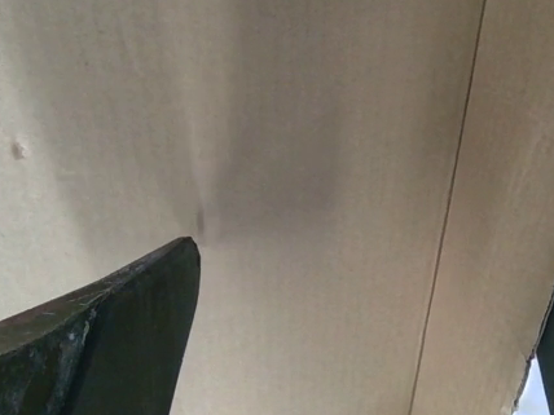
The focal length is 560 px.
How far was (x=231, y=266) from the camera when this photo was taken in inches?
7.07

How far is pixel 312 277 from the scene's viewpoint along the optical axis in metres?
0.192

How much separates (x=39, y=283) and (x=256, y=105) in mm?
84

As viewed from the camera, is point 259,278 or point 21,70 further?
point 259,278

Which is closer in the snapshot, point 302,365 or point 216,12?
point 216,12

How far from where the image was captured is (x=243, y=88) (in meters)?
0.145

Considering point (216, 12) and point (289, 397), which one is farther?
point (289, 397)

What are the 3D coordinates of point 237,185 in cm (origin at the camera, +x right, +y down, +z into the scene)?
(-1.0, -0.6, 16.1)

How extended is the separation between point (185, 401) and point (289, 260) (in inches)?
2.58

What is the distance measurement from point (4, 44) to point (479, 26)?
118 millimetres

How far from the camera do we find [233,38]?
0.452 feet

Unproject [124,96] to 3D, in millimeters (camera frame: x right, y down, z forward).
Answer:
(-37, -28, 146)

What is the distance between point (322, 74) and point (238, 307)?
8.4 cm

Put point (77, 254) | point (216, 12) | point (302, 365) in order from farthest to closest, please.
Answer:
point (302, 365) > point (77, 254) > point (216, 12)

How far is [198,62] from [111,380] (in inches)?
2.95

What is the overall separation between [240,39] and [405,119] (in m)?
0.055

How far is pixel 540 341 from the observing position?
12.6 centimetres

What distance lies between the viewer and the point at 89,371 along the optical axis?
0.098 m

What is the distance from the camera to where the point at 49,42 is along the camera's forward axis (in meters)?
0.138

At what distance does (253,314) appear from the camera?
194 millimetres

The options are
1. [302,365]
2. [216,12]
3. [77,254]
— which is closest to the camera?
[216,12]

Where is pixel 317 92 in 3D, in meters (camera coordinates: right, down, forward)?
(0.011, -0.031, 0.150)

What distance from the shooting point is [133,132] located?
15.1 cm
